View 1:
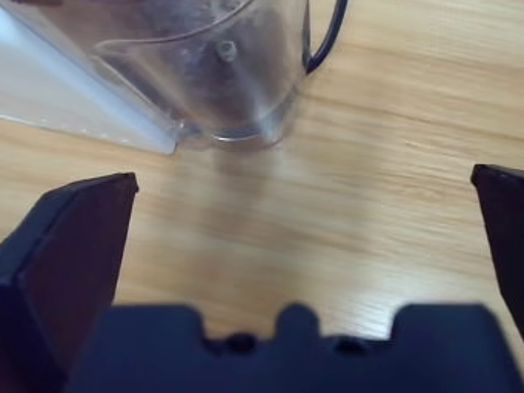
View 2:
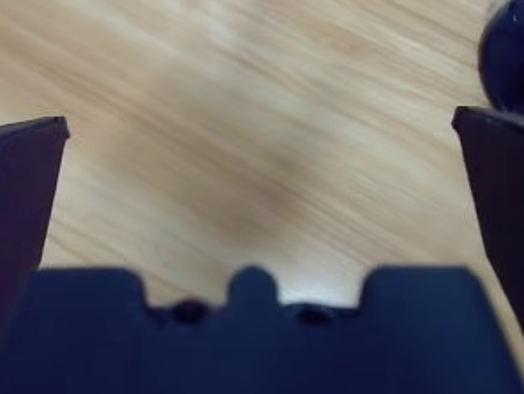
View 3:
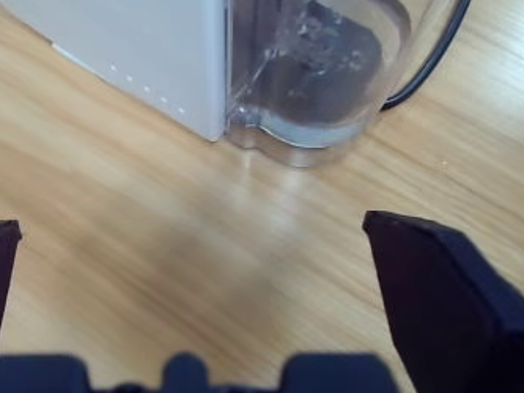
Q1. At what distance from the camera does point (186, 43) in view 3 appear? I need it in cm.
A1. 20.2

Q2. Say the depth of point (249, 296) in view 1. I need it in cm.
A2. 26.1

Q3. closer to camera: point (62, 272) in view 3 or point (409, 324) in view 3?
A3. point (409, 324) in view 3

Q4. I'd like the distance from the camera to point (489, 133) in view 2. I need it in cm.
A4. 10.6

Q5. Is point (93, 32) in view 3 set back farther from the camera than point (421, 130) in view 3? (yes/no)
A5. No

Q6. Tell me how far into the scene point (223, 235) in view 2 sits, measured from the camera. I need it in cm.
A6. 31.3

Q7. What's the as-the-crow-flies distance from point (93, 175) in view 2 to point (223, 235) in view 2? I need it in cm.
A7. 8.7

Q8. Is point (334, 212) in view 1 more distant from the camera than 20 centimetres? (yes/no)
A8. Yes

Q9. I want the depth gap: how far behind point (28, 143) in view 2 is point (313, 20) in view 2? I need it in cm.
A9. 23.1

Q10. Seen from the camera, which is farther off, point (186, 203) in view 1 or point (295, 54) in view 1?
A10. point (186, 203) in view 1

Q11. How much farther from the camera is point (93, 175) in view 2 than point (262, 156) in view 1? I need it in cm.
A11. 4.2

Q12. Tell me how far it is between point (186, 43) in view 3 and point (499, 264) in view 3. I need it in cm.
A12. 19.5

